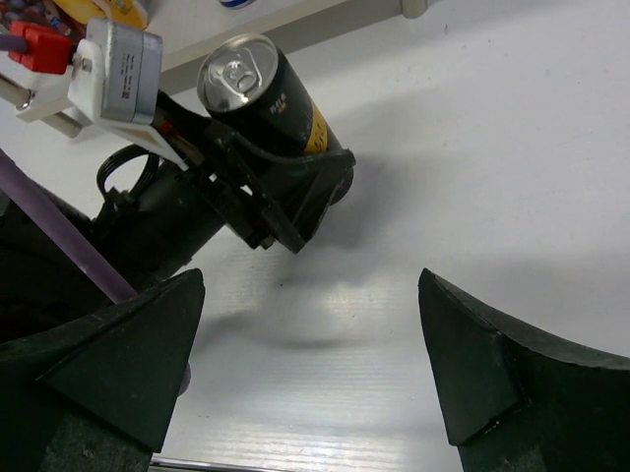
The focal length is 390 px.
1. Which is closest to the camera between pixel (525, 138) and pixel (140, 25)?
pixel (525, 138)
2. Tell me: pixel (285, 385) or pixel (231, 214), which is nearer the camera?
pixel (231, 214)
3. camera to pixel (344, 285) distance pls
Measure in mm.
311 mm
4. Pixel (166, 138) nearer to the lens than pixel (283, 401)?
yes
